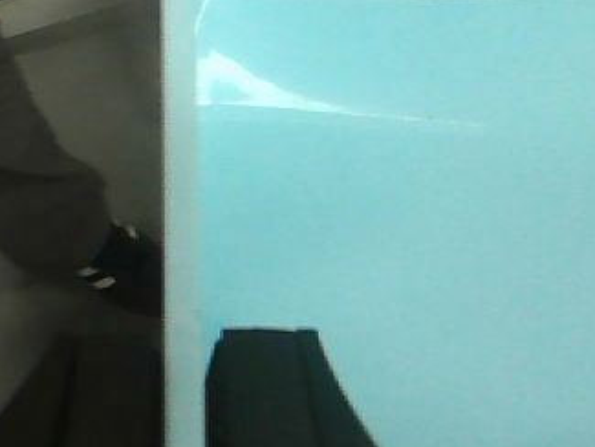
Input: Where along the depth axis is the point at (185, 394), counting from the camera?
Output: 0.093m
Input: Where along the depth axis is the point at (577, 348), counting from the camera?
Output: 0.232m
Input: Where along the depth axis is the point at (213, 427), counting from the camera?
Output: 0.092m
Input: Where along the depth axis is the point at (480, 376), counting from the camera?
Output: 0.229m
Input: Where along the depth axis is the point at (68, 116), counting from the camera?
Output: 1.231m
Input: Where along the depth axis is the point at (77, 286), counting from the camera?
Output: 1.081m
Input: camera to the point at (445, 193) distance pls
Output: 0.230m
